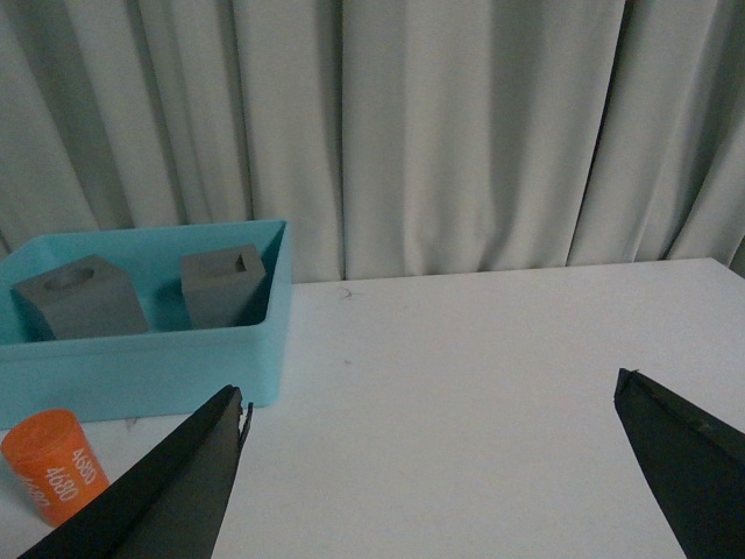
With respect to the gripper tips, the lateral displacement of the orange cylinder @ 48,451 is 23.0 cm to the left.
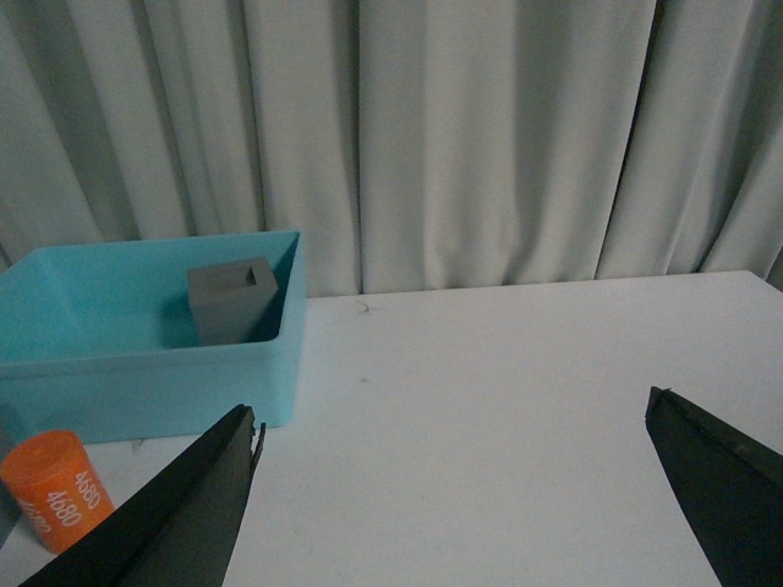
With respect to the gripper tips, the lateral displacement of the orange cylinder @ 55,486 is 23.0 cm to the left.
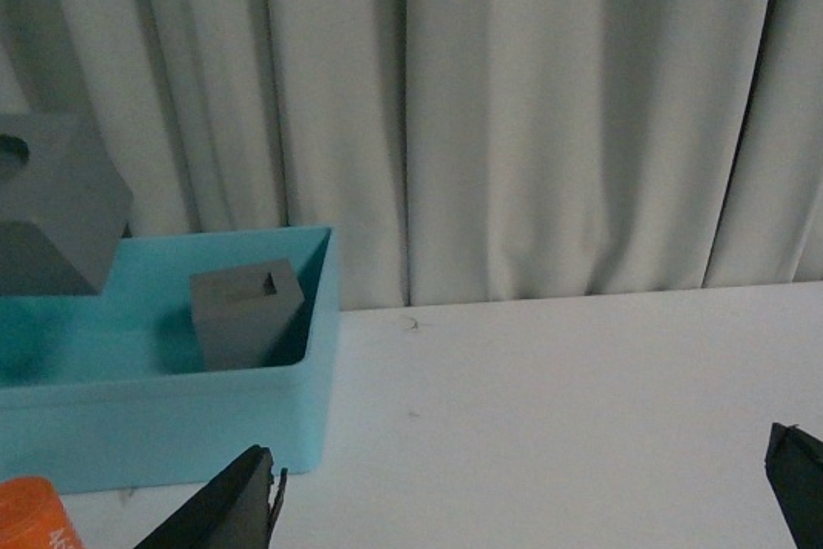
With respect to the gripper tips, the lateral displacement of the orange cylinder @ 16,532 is 23.1 cm to the left.
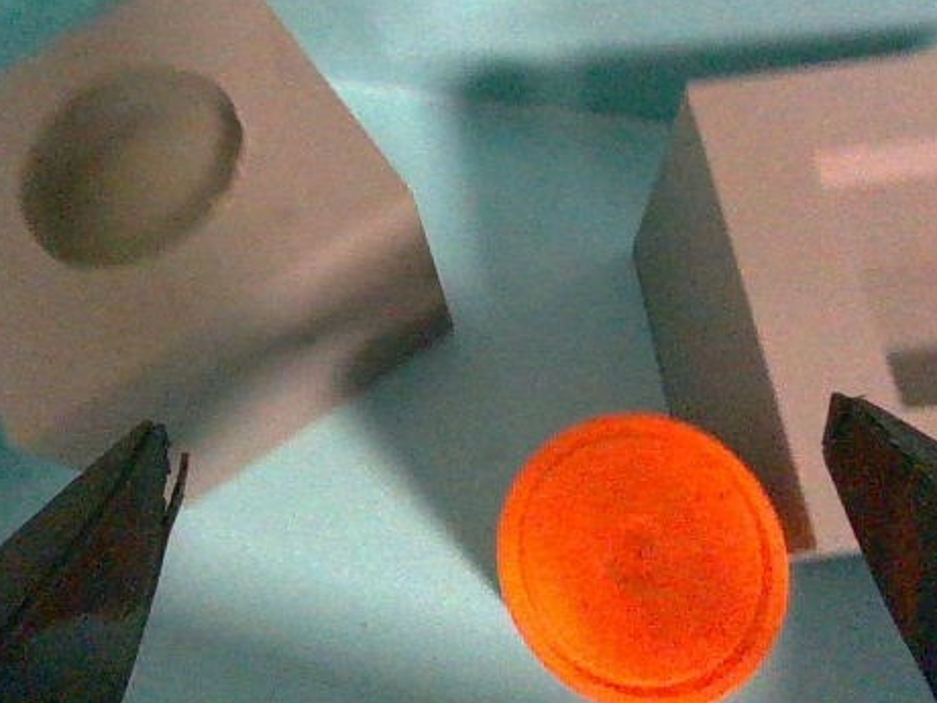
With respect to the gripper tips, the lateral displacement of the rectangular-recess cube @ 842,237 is 7.3 cm to the right.
